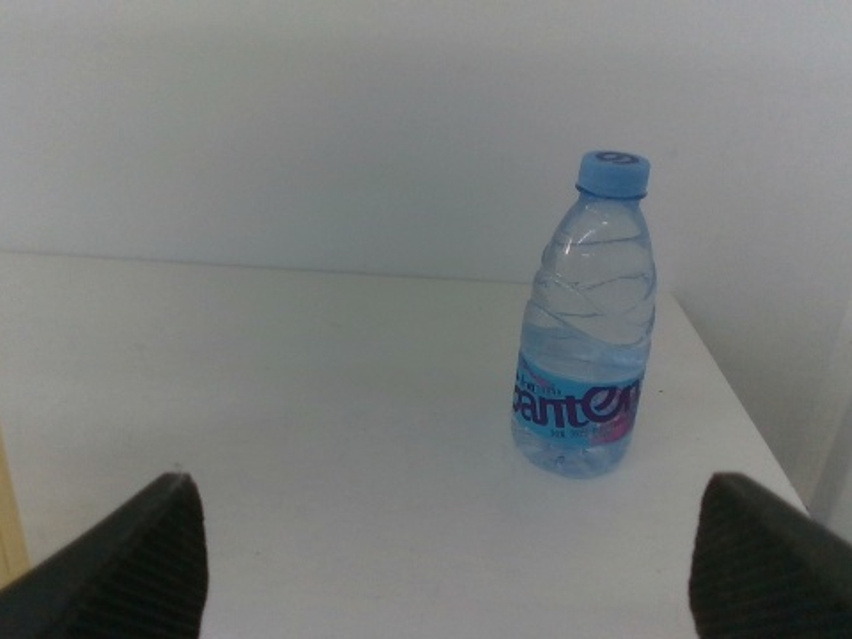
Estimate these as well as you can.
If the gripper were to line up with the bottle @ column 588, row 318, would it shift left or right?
right
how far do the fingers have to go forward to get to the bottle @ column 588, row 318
approximately 25 cm
